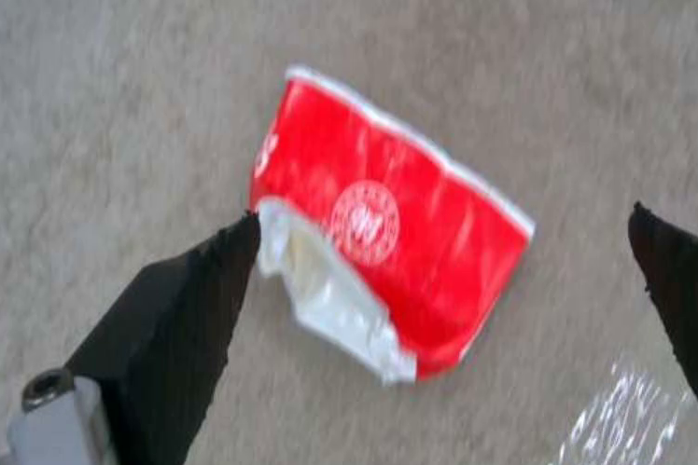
Determine the physical width of the red-and-white wrapper.
14.6 cm

Tell me the distance between the camera and the red-and-white wrapper.
24.8 cm

